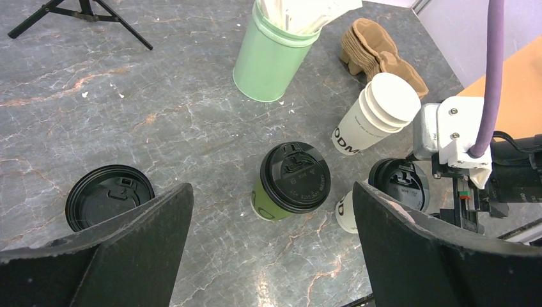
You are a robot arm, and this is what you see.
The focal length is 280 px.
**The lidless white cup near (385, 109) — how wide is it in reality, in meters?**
0.074

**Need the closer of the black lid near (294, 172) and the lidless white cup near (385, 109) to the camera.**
black lid

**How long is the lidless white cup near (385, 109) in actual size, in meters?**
0.157

